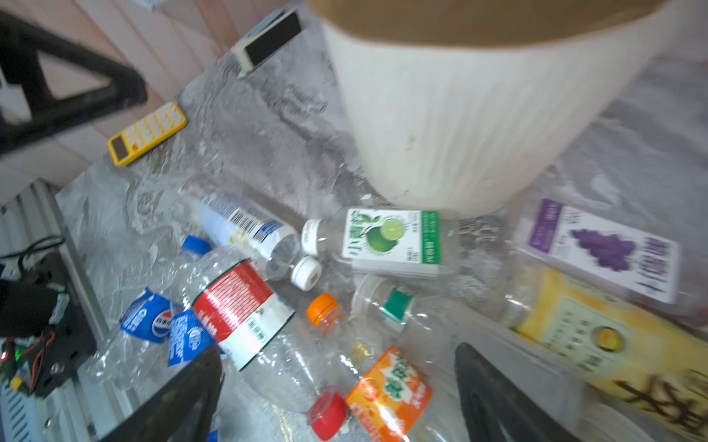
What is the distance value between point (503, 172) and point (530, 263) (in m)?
0.071

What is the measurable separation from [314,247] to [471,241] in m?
0.170

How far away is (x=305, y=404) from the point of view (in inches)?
7.90

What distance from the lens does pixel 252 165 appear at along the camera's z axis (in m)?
0.386

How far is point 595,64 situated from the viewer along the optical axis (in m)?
0.119

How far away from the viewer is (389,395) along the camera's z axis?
6.92 inches

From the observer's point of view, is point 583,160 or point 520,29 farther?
point 583,160

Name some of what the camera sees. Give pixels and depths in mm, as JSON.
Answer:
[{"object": "orange-label bottle", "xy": [386, 390], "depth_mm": 177}]

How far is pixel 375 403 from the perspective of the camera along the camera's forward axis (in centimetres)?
17.6

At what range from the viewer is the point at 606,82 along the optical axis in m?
0.135

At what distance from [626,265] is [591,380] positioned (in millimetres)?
90

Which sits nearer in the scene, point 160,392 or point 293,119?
point 160,392

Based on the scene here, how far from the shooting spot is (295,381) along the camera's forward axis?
19.6 centimetres

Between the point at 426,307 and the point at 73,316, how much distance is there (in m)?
0.440

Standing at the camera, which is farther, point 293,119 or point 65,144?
point 65,144

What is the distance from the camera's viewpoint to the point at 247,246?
25.2 cm

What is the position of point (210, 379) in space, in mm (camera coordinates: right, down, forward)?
(-42, 50, 81)

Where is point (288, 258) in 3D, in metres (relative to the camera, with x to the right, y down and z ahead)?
(-0.049, 0.039, 0.253)
